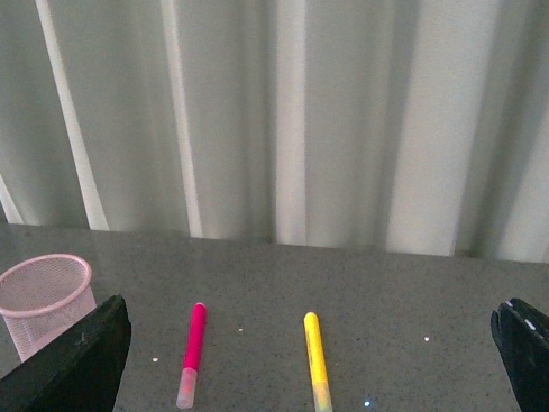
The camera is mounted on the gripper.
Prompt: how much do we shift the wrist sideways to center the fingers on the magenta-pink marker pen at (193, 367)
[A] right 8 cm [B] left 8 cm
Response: [B]

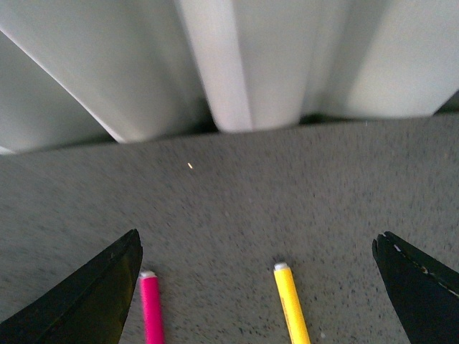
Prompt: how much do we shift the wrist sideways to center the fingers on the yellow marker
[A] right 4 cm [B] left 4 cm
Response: [A]

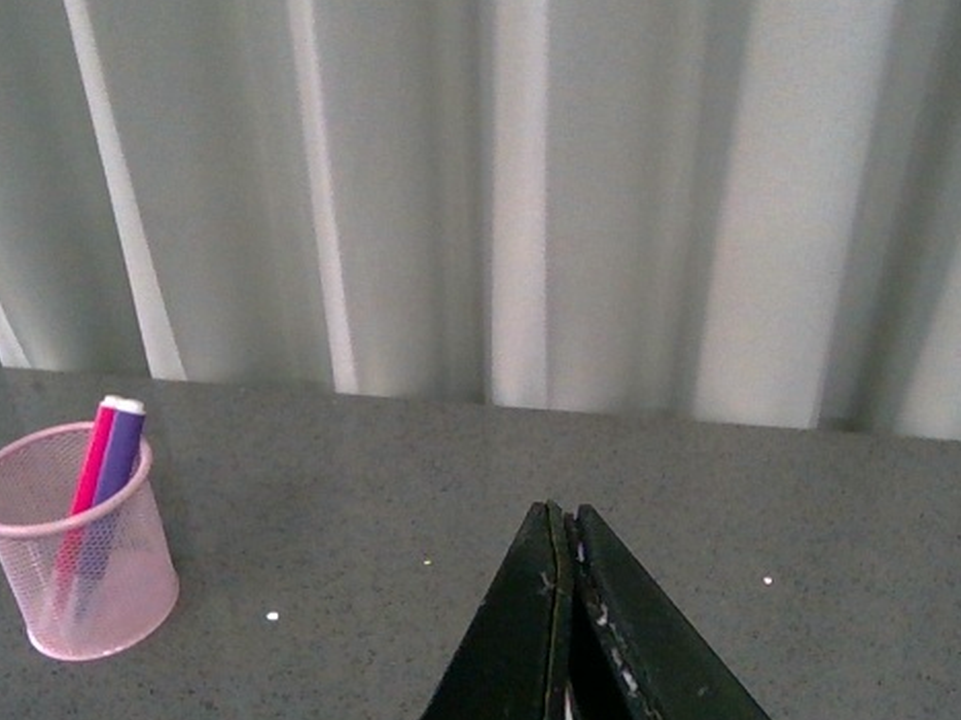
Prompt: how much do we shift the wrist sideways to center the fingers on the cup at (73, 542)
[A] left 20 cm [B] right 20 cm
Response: [A]

